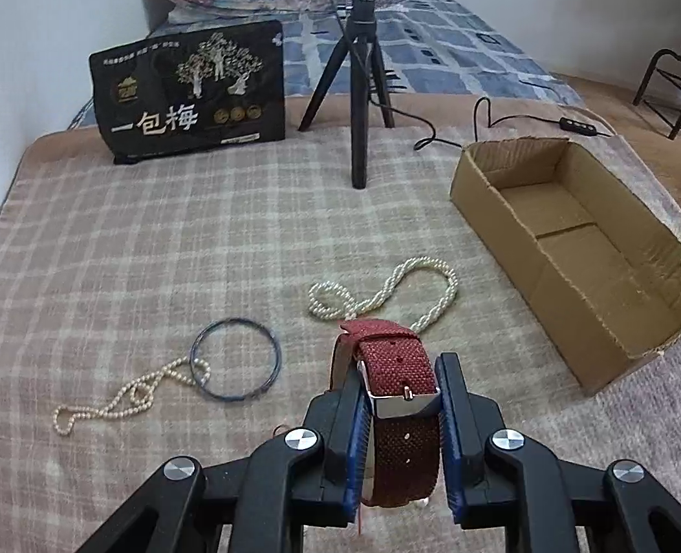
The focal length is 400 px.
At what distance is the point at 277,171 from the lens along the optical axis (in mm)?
424

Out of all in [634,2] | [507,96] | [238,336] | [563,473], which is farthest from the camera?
[634,2]

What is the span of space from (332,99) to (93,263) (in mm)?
389

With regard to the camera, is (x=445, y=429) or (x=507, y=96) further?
(x=507, y=96)

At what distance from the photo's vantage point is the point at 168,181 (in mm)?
413

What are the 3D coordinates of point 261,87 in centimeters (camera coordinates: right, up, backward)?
(-9.6, 21.2, -41.2)

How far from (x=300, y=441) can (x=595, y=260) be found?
38.1 cm

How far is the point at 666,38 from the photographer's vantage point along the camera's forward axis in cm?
131.3

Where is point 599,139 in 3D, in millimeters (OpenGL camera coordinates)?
(411, 223, -514)

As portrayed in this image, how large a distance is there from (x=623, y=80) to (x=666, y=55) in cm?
34.2

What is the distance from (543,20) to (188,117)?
172.9 centimetres

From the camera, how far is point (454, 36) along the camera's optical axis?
0.86 m

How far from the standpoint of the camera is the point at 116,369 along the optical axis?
0.27 m

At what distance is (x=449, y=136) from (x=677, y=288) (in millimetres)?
335

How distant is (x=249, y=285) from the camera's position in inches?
12.85

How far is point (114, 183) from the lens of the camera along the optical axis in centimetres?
40.6

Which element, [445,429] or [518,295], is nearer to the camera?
[445,429]

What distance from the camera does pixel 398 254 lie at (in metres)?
0.35

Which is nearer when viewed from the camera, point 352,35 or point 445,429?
point 445,429

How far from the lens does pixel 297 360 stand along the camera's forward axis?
0.29 meters

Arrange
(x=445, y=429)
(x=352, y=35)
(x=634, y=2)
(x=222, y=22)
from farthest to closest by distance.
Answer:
1. (x=634, y=2)
2. (x=222, y=22)
3. (x=352, y=35)
4. (x=445, y=429)

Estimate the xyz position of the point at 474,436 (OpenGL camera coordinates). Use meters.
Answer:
(0.028, -0.035, -0.078)

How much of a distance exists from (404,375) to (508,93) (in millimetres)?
697
